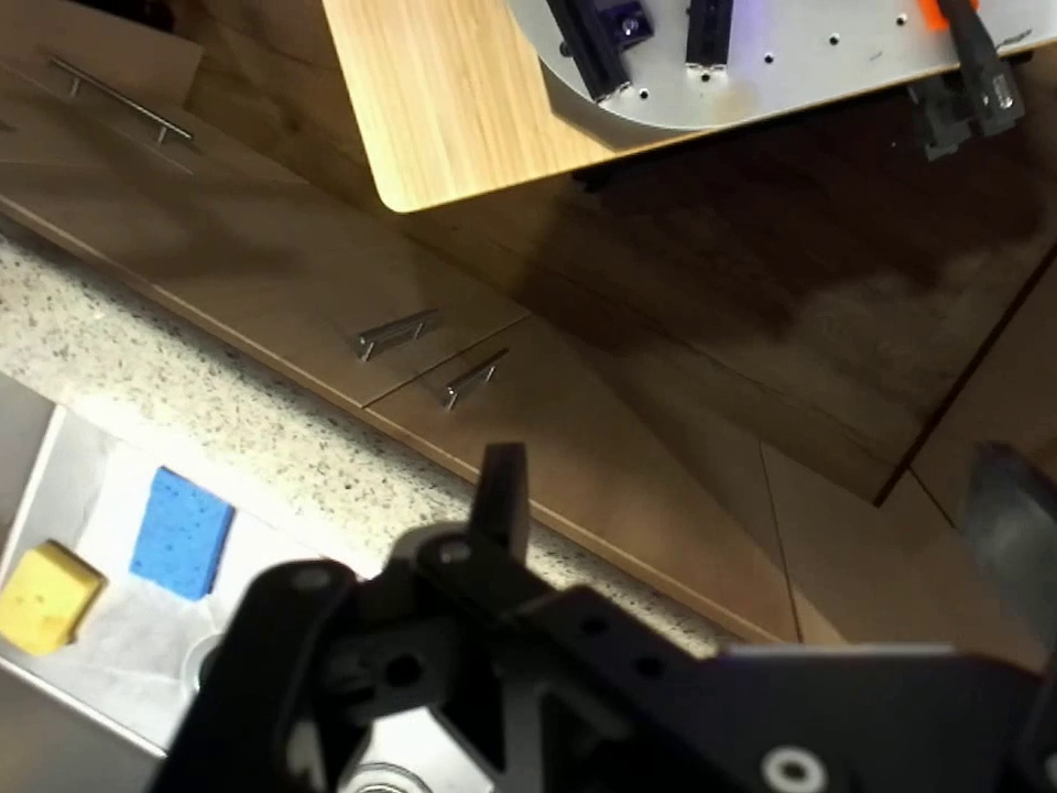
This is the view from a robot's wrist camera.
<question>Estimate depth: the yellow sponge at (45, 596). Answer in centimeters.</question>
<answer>77.1 cm.</answer>
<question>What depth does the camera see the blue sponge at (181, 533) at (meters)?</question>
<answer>0.738 m.</answer>
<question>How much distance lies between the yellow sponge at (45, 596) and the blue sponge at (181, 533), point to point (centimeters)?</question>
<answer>16.3 cm.</answer>
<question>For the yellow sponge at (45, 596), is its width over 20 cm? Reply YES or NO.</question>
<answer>NO.</answer>
